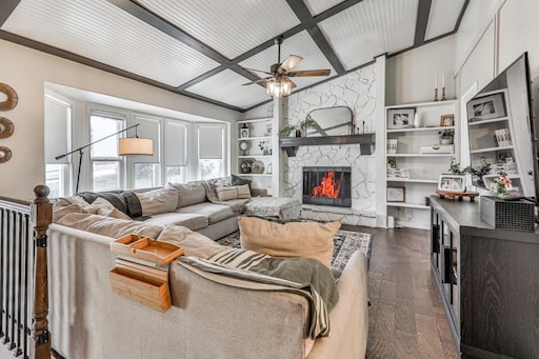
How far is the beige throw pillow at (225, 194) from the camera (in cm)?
534.4
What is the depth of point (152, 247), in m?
1.257
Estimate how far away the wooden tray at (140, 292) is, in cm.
119.7
